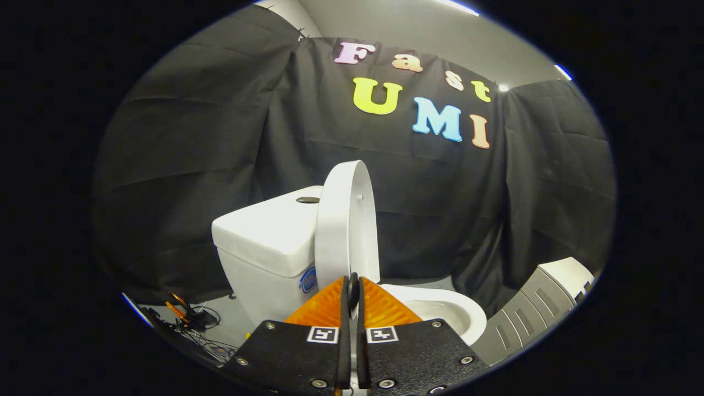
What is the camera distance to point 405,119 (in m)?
0.99

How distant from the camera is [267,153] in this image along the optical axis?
37.53 inches

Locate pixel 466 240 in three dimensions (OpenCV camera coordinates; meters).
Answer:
(0.867, 0.358, 1.184)

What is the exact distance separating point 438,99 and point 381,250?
4.290 feet

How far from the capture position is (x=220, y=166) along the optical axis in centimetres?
71.6

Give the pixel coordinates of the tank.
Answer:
[264,231]

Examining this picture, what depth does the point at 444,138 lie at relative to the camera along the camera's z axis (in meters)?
1.01

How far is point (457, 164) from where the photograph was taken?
41.58 inches

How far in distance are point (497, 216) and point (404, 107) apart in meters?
1.14

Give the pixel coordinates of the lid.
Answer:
(345, 220)

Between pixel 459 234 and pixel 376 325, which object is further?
pixel 459 234

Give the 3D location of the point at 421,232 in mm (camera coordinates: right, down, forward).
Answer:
(441, 250, 1151)

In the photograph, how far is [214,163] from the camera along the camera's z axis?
2.181 ft

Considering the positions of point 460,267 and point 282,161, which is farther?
point 460,267

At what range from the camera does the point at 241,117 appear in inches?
28.75

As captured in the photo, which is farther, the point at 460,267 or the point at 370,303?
the point at 460,267

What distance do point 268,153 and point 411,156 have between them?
0.89m

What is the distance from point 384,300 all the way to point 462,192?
1.23 m

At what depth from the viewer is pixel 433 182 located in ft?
3.54
